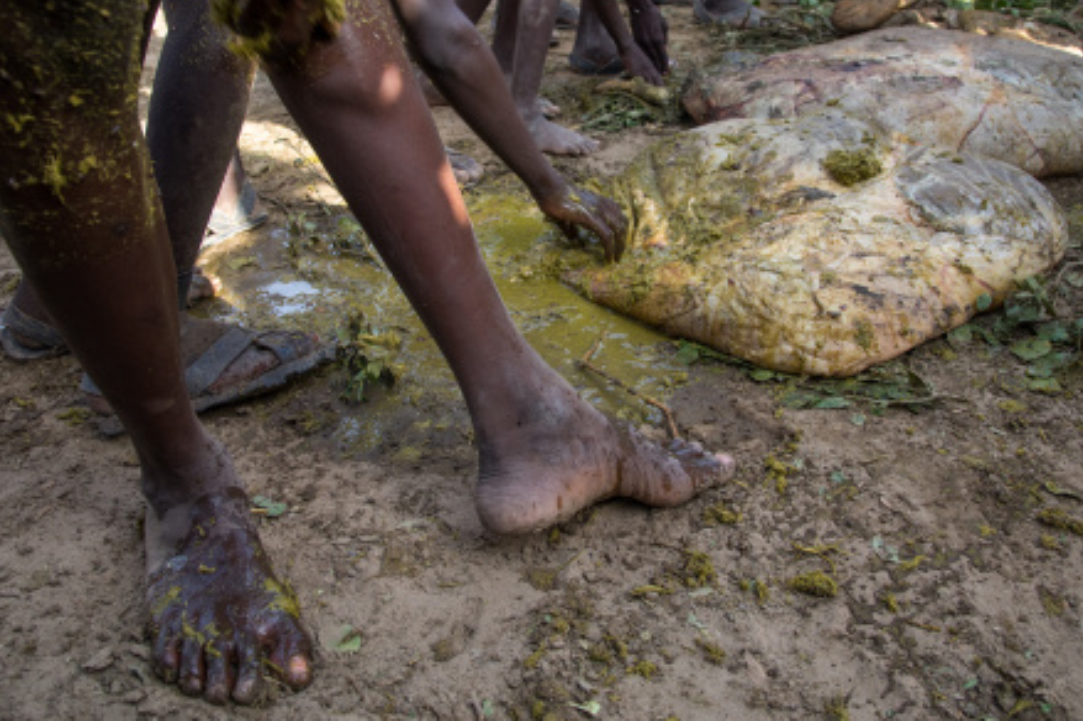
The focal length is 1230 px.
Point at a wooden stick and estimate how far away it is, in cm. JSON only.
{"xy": [627, 388], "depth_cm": 103.8}
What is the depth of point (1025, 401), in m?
1.007
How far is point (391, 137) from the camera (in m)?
0.785
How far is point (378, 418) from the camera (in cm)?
99.5
